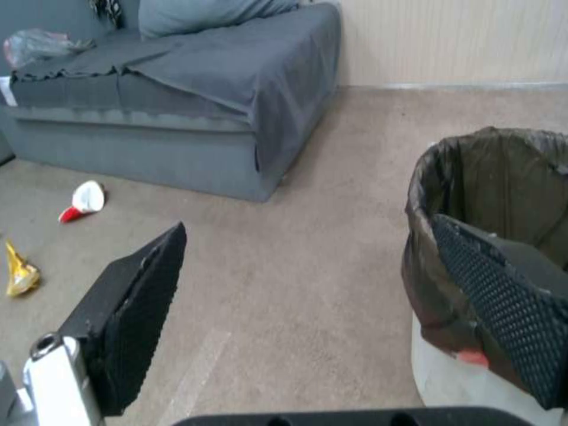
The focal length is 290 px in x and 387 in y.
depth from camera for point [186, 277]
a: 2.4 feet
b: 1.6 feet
a

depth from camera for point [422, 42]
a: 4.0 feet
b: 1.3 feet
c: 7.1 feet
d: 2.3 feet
a

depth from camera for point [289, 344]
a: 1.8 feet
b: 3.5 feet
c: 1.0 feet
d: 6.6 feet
a

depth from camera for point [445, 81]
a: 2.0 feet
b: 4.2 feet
b

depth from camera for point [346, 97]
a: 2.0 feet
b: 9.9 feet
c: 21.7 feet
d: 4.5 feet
d

